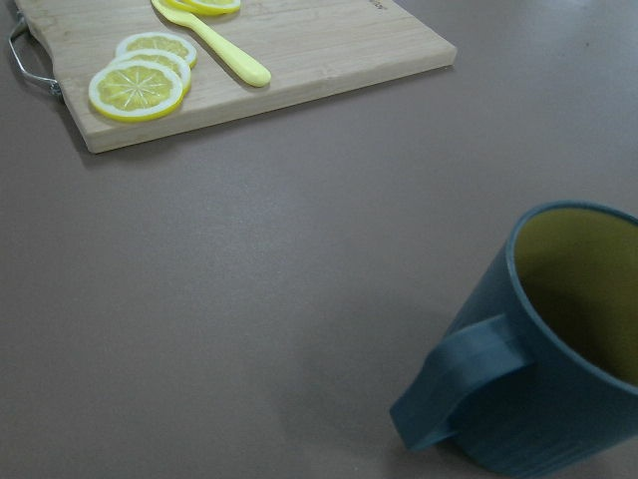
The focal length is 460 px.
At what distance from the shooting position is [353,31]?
0.418 metres

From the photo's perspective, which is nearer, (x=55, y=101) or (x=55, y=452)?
(x=55, y=452)

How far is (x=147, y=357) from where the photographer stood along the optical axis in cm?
21.8

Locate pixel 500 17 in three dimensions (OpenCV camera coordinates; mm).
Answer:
(206, -256, 526)

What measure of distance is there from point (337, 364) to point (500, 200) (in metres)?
0.177

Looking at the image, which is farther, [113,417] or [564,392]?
[113,417]

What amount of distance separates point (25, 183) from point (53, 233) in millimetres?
45

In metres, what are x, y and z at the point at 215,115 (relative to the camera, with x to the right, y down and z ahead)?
(-0.073, -0.089, 0.325)

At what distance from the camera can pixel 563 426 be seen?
161mm

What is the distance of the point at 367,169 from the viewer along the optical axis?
0.326 m

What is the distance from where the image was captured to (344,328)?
24.3cm

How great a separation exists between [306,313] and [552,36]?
46.5cm

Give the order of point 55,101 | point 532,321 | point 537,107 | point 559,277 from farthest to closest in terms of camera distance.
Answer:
point 537,107, point 55,101, point 559,277, point 532,321

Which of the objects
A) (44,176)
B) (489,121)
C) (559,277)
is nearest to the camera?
(559,277)

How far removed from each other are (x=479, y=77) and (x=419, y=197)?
18.9 cm

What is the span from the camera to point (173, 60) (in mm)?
330

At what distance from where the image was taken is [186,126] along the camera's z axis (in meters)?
0.317

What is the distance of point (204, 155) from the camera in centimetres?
31.1

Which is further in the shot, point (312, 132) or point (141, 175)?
point (312, 132)

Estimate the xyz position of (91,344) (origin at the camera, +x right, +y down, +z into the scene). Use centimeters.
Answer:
(-10.7, 4.8, 21.8)

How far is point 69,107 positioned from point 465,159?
280 mm

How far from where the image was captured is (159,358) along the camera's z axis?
0.218 m

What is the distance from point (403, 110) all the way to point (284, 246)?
0.178 metres
